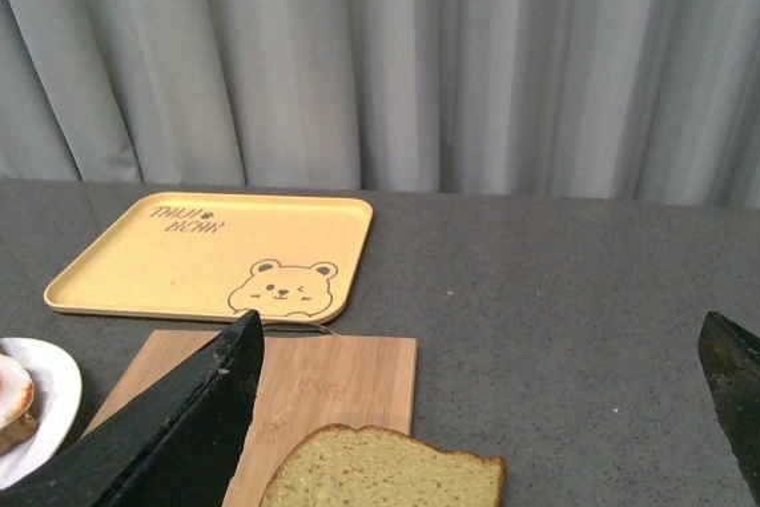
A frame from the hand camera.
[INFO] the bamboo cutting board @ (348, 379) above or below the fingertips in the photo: below
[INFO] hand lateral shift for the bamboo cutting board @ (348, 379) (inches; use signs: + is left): 3
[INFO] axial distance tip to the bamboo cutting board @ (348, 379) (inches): 9
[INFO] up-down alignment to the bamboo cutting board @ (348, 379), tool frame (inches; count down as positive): 10
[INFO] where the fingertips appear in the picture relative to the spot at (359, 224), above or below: below
